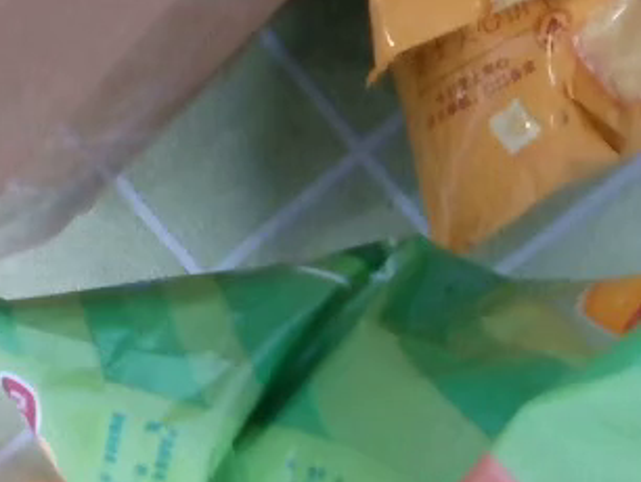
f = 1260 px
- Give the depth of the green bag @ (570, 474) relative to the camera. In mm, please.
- Around 145 millimetres
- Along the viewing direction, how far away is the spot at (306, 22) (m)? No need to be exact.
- Around 0.29 metres
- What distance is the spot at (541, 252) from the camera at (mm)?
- Around 285 millimetres
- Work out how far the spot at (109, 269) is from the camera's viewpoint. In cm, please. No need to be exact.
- Around 31 centimetres
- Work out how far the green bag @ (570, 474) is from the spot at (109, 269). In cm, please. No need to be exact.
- Around 19 centimetres
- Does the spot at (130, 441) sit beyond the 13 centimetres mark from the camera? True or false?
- True
